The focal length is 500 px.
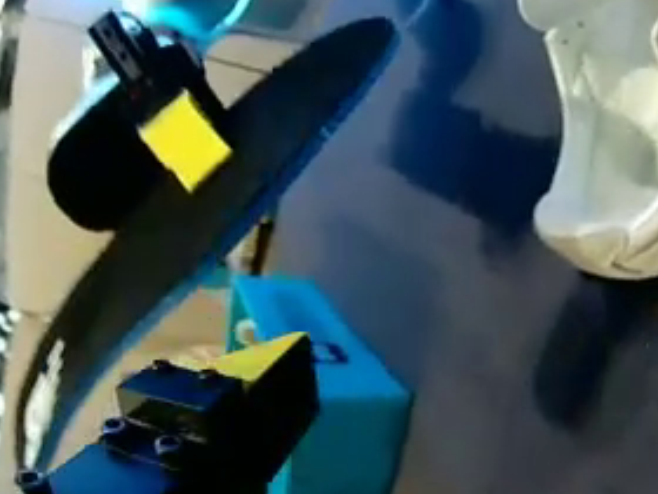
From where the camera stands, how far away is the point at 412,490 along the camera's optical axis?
0.528m

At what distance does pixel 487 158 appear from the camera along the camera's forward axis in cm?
45.3

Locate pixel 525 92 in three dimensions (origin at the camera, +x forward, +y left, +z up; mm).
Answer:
(410, -176, 140)

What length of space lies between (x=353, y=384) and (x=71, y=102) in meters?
2.136

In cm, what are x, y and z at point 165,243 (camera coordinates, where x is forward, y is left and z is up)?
(16.2, 5.6, -0.1)

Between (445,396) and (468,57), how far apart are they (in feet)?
1.191

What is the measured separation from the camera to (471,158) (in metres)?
0.478

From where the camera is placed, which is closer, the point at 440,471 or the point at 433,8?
the point at 440,471

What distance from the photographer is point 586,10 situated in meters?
0.216

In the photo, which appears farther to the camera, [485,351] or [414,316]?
[414,316]

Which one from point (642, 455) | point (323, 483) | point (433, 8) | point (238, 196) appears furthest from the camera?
point (433, 8)

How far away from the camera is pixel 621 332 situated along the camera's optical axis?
29.6 centimetres

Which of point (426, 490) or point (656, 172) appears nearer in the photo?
point (656, 172)

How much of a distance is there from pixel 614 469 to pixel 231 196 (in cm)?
31.3

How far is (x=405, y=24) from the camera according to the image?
663 millimetres

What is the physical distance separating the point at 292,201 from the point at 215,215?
35.09 inches

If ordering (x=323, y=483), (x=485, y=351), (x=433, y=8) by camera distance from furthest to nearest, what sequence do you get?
(x=433, y=8) > (x=323, y=483) > (x=485, y=351)

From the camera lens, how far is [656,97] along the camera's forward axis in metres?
0.238

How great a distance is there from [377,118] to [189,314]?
229.3 centimetres

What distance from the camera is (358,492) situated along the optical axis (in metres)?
0.551

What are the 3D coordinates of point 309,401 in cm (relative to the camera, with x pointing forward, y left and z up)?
(10.8, 0.6, -3.4)

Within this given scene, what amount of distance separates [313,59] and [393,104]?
1.639ft

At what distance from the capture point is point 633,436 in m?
0.277
